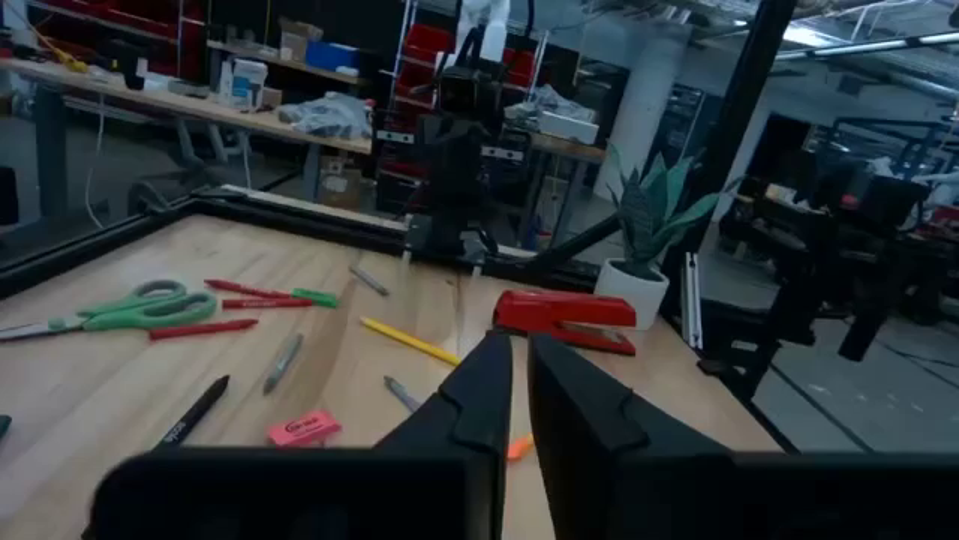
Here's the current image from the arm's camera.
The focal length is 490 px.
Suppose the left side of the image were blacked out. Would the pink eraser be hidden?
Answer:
Yes.
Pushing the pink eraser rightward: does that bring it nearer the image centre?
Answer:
Yes.
